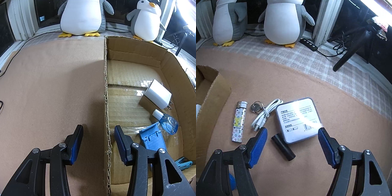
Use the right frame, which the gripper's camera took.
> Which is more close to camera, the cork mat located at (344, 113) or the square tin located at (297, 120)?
The square tin
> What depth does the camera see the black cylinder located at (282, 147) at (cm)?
14.1 centimetres
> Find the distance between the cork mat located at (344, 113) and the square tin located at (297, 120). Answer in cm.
11.9 centimetres
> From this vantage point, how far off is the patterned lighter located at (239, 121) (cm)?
15.3 centimetres
